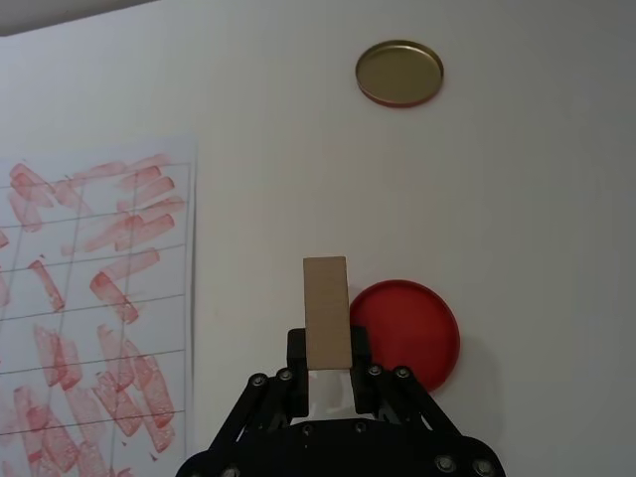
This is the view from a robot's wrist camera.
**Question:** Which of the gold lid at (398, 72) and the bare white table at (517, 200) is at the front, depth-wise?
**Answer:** bare white table

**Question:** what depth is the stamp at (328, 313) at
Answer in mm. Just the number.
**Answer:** 160

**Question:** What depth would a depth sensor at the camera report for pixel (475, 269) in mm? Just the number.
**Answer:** 234

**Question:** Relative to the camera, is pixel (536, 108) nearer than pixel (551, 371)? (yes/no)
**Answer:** no

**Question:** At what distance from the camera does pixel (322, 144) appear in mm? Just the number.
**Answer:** 279

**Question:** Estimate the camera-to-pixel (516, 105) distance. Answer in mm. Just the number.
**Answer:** 281

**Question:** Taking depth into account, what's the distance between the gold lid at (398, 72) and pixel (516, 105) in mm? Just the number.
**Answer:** 89

